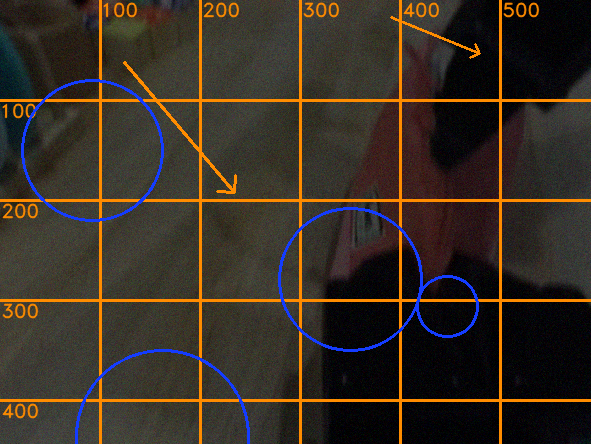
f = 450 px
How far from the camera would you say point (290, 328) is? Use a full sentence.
From the lens, point (290, 328) is about 24.0 cm away.
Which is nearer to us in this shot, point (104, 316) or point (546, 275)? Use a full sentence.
In the depth comparison of point (104, 316) and point (546, 275), the closer one is point (104, 316).
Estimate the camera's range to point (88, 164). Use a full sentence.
Point (88, 164) sits 31.0 cm from the camera.
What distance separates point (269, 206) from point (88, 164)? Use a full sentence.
A straight line from point (269, 206) to point (88, 164) would be 12.6 cm long.
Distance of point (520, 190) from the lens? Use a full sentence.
Point (520, 190) appears at a camera distance of 33.5 cm.
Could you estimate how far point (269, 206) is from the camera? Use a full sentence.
The camera is separated from point (269, 206) by 29.9 cm.
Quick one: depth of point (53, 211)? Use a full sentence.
The camera's distance to point (53, 211) comes out to 28.0 cm.
